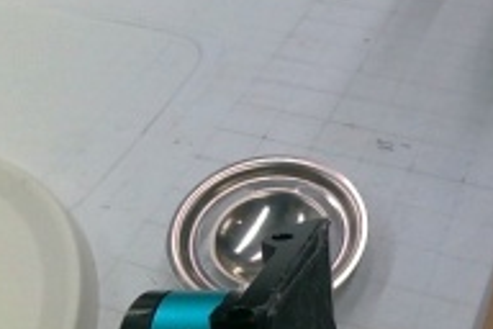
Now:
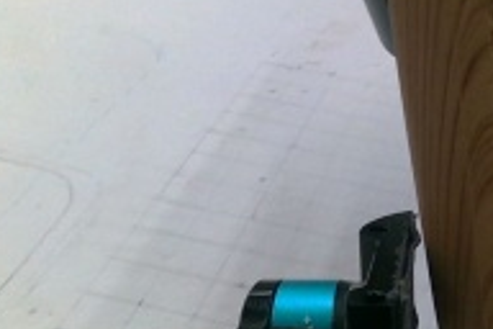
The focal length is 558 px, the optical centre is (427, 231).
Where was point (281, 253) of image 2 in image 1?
[386, 100]
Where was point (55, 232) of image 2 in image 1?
[189, 82]
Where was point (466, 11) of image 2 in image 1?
moved
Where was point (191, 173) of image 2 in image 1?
[302, 35]
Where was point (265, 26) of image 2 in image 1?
out of view
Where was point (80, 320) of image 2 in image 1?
[216, 149]
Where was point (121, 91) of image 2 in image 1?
out of view
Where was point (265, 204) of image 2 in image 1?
[370, 60]
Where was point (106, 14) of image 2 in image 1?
out of view
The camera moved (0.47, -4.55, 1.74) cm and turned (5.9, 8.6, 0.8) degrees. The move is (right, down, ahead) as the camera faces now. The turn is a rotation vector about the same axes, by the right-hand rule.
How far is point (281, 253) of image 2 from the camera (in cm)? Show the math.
In image 1: (386, 100)
Lens distortion: small
Corrected for the turn = (386, 100) rotated by (-5.9, -8.6, -0.8) degrees = (300, 158)
Disparity in y = 158 - 253 = -95 px
Pixels from centre = 158 - 231 = -73 px
Depth = (focal length * move down - pixels from centre * move ahead) / disparity = (558 * (-4.55) - (-73) * 1.74) / (-95) = (-2538.9 - (-127.02)) / (-95) = -2411.88 / (-95) = 25.4 cm
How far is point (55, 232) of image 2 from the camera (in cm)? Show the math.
In image 1: (189, 82)
Lens distortion: small
Corrected for the turn = (189, 82) rotated by (-5.9, -8.6, -0.8) degrees = (87, 137)
Disparity in y = 137 - 232 = -95 px
Pixels from centre = 137 - 231 = -94 px
Depth = (focal length * move down - pixels from centre * move ahead) / disparity = (558 * (-4.55) - (-94) * 1.74) / (-95) = (-2538.9 - (-163.56)) / (-95) = -2375.34 / (-95) = 25.0 cm
